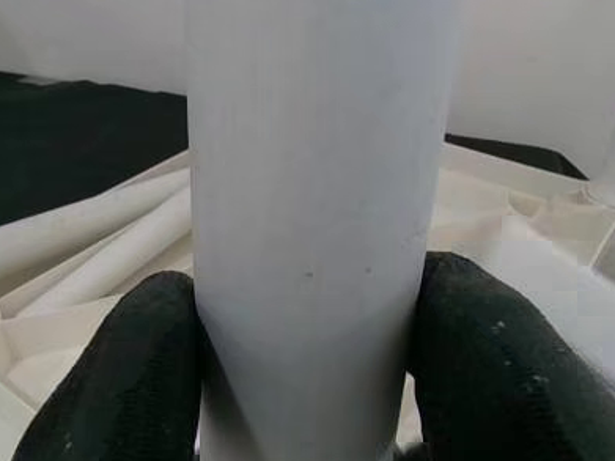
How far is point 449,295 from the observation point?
0.09 meters

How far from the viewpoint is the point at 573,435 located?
0.06 meters

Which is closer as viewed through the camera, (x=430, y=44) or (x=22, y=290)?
(x=430, y=44)

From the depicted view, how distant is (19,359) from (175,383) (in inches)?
13.19

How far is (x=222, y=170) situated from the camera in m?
0.07

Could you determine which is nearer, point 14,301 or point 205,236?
point 205,236

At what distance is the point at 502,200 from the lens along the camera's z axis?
0.57 m

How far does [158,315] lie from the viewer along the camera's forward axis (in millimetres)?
81

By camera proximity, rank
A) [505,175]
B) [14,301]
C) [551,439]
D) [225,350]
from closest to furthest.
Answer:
[551,439]
[225,350]
[14,301]
[505,175]

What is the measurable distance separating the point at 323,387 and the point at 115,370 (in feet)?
0.09

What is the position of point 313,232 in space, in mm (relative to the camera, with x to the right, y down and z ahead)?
(1, 0, 74)

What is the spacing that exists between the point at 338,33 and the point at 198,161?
2.4 cm

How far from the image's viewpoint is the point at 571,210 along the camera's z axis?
1.813ft

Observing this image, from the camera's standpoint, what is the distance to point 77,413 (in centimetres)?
6.5

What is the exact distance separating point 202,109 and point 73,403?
36mm

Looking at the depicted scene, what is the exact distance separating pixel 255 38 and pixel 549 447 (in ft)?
0.16

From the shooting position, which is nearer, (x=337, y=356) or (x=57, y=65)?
(x=337, y=356)

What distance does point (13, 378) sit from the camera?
35.9 centimetres

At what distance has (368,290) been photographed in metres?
0.08

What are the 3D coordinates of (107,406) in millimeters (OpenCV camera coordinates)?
(-21, 18, 65)

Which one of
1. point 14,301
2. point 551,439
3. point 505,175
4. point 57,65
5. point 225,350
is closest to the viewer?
point 551,439

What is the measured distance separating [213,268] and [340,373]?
0.02 meters

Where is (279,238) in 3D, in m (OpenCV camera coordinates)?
(-0.003, 0.001, 0.075)
